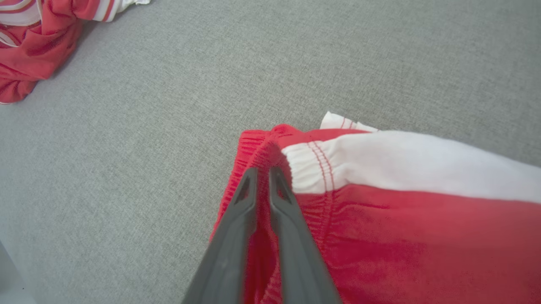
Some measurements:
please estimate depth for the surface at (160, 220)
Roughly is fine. 15 centimeters
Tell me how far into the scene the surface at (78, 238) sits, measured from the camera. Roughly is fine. 17 centimeters
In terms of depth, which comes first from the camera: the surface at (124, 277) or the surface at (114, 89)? the surface at (124, 277)
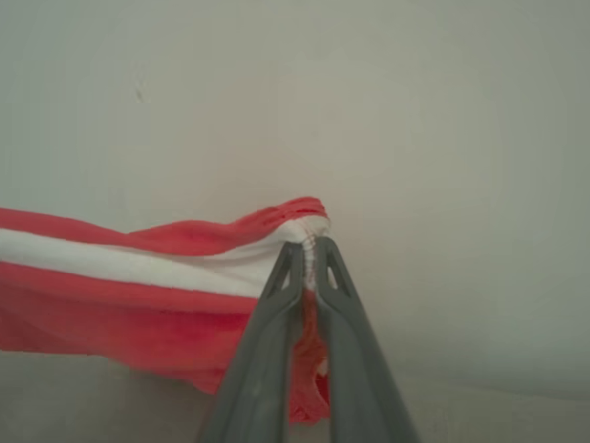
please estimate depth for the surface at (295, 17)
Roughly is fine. 30 centimeters
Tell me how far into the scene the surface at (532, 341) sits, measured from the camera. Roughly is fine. 34 centimeters
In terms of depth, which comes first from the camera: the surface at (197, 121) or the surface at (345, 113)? the surface at (345, 113)
